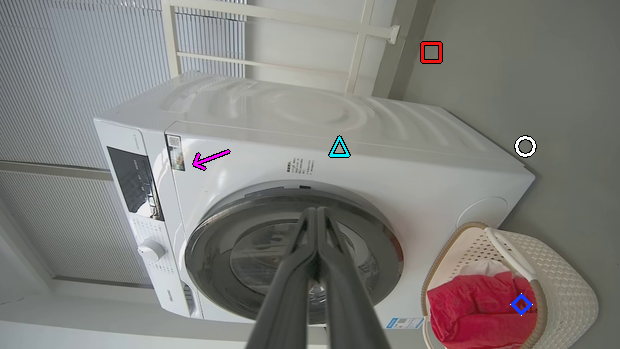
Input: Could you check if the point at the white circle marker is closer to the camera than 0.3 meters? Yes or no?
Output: No
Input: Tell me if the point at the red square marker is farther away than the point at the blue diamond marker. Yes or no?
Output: Yes
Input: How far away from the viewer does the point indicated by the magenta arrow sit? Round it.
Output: 0.44 meters
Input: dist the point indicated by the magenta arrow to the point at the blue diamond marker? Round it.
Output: 0.68 meters
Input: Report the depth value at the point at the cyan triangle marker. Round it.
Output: 0.46 meters
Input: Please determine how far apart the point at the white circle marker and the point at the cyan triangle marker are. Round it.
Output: 0.43 meters
